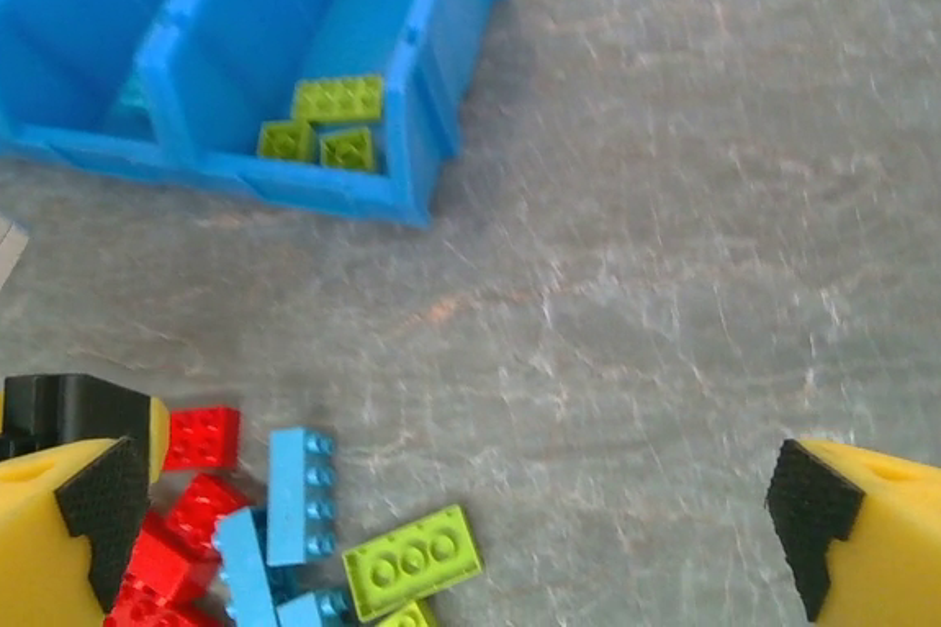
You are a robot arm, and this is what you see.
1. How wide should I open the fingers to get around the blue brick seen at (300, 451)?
Around 3.2 cm, I'd say.
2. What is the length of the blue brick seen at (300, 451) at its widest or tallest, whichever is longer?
Approximately 6.3 cm.
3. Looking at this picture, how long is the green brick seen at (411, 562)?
around 6.5 cm
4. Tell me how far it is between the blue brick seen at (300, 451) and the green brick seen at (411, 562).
7.8 cm or so.
